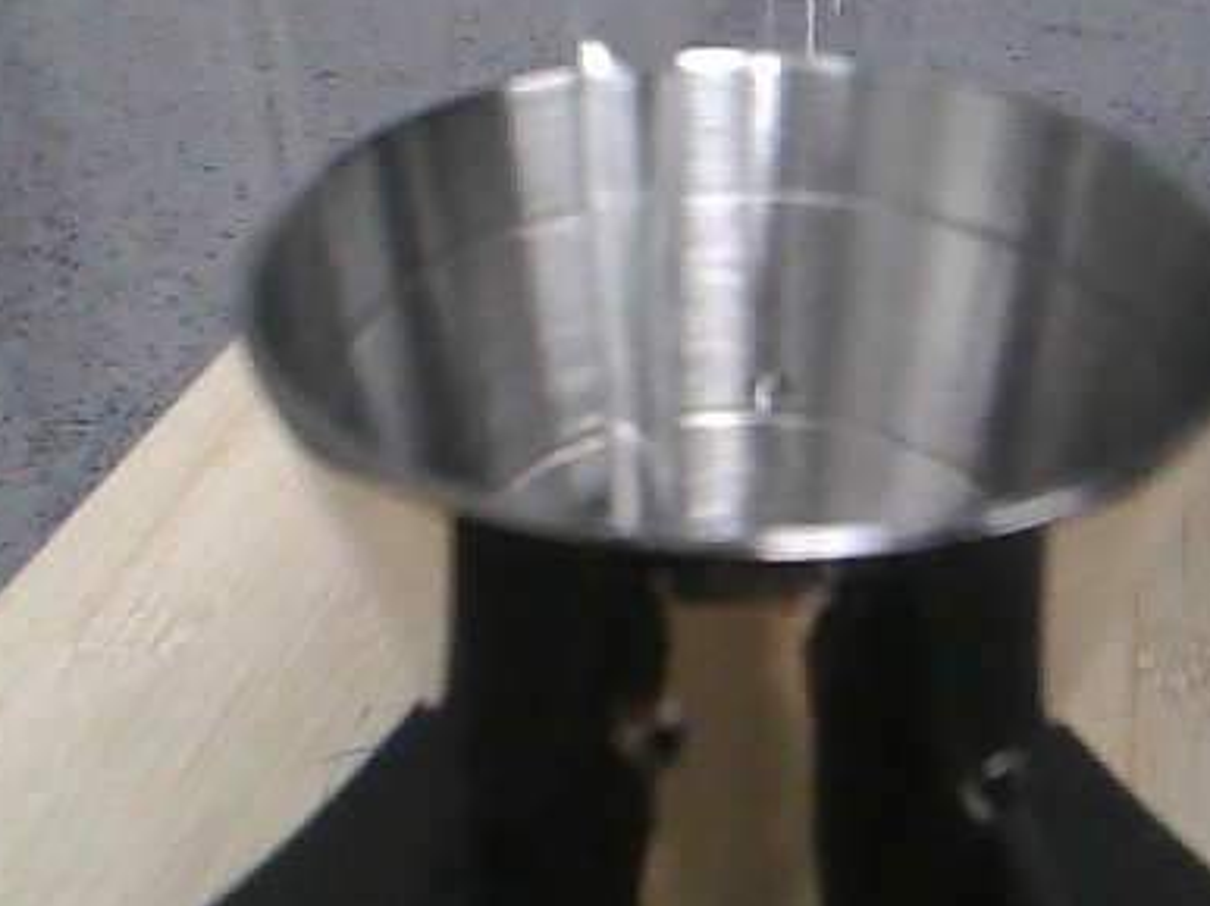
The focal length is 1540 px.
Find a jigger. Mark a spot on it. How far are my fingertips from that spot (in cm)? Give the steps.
Where the fingertips would meet: at (726, 693), depth ≈ 11.6 cm
Jigger: at (935, 318), depth ≈ 9.9 cm
Forward = object depth − fingertip depth = 9.9 − 11.6 = -1.7 cm
Right of the fingertips ≈ 1.3 cm
Down from the fingertips ≈ -2.9 cm
Distance = √(forward² + right² + down²) = √((-1.7)² + 1.3² + (-2.9)²) = 3.6 cm
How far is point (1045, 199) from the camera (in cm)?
9.3
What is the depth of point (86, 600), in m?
0.251
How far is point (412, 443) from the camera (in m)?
0.090
